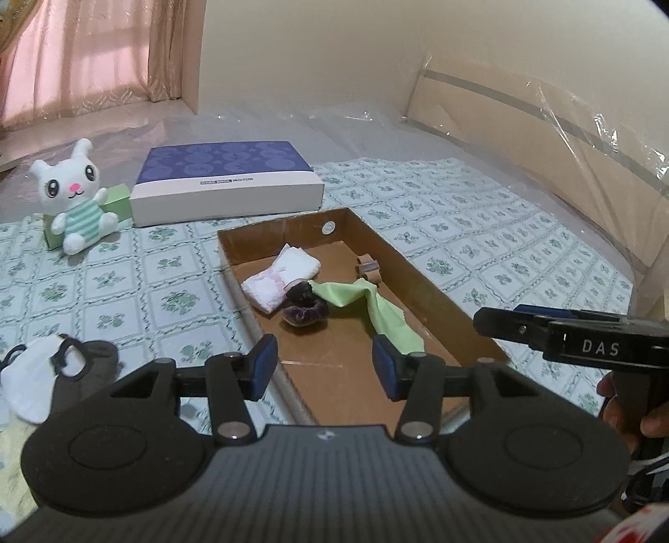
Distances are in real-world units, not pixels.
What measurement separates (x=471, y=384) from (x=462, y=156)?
4.350 ft

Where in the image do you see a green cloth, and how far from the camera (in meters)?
(371, 302), 0.362 meters

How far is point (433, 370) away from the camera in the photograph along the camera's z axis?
8.7 centimetres

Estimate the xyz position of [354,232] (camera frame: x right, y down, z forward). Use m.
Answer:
(0.045, -0.052, 0.493)

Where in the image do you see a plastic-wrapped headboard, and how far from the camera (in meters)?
[543,117], 1.036 meters

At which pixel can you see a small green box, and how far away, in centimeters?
[117,200], 46.8 centimeters

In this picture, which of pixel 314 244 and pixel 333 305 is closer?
pixel 333 305

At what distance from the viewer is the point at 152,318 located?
1.125 feet

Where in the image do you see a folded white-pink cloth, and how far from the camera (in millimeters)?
(284, 282), 401 millimeters

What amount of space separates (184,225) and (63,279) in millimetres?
237

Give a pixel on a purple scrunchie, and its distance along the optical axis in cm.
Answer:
(307,311), 35.3 cm

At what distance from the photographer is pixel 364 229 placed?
0.471 meters

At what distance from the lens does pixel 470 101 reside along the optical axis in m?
1.344

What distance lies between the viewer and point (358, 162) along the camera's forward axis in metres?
0.856

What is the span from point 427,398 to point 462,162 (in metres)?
1.231

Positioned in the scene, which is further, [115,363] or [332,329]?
[332,329]

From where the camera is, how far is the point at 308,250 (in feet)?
1.622

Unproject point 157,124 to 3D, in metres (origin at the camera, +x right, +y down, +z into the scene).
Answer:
(-0.617, -0.511, 0.934)

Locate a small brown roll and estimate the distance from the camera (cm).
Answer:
(370, 269), 43.9 cm

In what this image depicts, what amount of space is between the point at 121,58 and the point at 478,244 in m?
2.059

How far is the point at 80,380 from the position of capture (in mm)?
197

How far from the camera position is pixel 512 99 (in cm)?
114.3

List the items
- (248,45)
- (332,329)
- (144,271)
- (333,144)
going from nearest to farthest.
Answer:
(332,329), (144,271), (333,144), (248,45)
